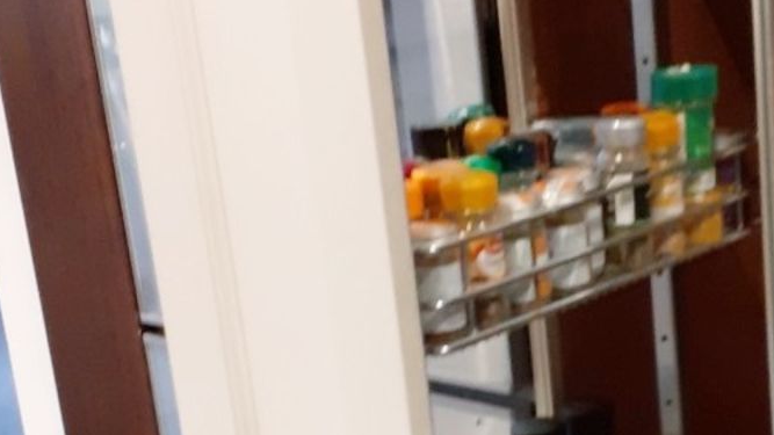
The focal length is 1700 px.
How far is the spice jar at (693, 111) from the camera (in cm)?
142.7
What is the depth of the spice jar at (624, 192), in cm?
136.7
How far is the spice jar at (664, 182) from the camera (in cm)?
139.5
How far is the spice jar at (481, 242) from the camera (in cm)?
122.5
